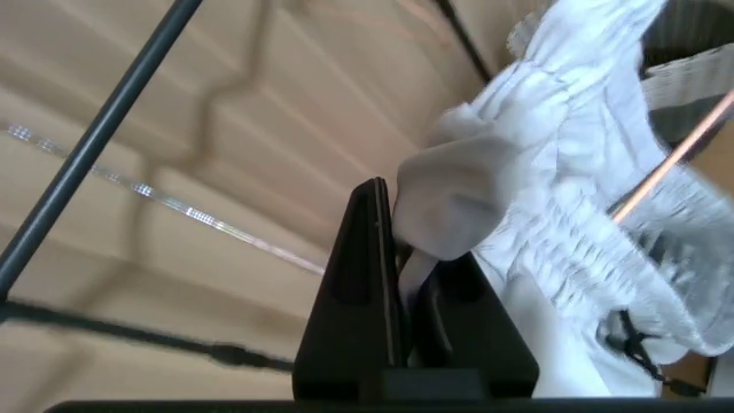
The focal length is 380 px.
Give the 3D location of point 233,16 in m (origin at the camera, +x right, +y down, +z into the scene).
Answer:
(-0.200, -0.296, 0.591)

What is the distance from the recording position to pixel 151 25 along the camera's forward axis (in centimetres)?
53.1

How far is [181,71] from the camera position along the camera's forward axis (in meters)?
0.55

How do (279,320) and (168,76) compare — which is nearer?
(168,76)

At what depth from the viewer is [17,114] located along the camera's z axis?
1.410 feet

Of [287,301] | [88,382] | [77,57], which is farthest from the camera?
[287,301]

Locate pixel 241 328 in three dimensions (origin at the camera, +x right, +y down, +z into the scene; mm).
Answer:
(-239, 251, 749)

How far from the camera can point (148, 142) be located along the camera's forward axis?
1.869 ft

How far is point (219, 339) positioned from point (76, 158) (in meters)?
0.43

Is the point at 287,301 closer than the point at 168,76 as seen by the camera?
No

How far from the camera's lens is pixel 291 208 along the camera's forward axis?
778 mm

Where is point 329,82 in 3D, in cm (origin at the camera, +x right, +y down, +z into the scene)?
(-5.9, -23.5, 72.2)

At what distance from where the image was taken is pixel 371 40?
0.80m

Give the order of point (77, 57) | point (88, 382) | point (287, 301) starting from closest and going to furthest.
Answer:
point (77, 57) → point (88, 382) → point (287, 301)

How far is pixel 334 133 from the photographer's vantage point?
0.79 metres

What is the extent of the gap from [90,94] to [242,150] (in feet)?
0.75

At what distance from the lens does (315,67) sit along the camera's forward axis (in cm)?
69.3

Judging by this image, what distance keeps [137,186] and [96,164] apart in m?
0.06

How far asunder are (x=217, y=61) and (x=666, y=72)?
840 mm

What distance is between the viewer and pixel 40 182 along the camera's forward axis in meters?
0.47

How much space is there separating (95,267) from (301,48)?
0.48 metres

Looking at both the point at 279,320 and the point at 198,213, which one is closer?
the point at 198,213

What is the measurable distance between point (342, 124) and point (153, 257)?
0.43 m
